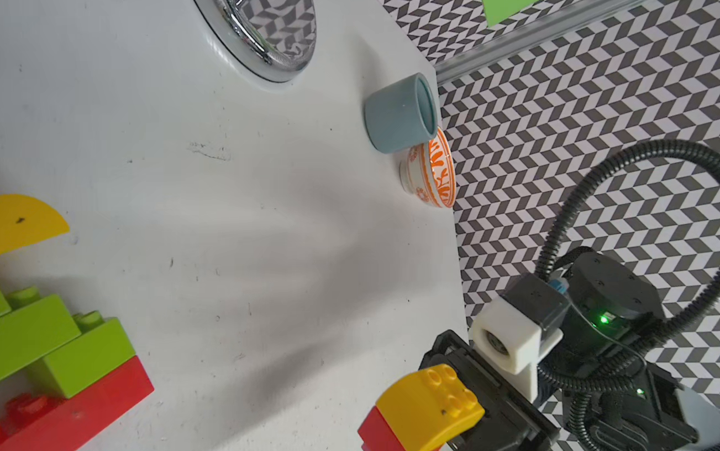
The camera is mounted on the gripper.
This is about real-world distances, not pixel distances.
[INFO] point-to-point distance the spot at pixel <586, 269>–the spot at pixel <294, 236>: 9.2 in
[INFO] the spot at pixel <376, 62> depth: 23.2 in
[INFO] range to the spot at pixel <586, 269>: 10.7 in
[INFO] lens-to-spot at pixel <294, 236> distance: 13.7 in
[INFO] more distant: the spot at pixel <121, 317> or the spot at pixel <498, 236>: The spot at pixel <498, 236>
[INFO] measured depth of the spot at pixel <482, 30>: 29.7 in
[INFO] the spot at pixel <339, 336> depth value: 15.0 in
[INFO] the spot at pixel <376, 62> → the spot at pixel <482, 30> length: 11.3 in
